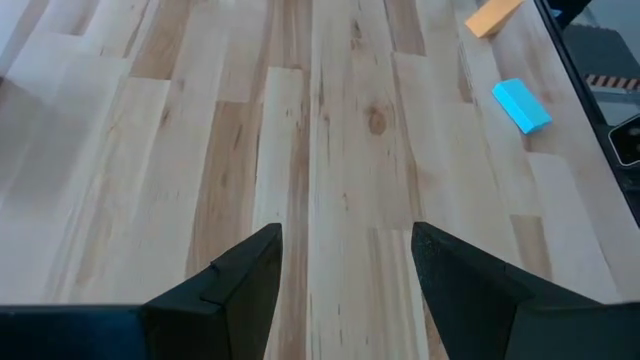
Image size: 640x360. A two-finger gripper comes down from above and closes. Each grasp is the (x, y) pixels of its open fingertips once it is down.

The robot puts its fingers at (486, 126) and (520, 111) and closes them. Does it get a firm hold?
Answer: No

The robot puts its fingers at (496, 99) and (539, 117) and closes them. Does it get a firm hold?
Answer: No

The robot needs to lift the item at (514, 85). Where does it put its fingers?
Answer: [[495, 118], [538, 98]]

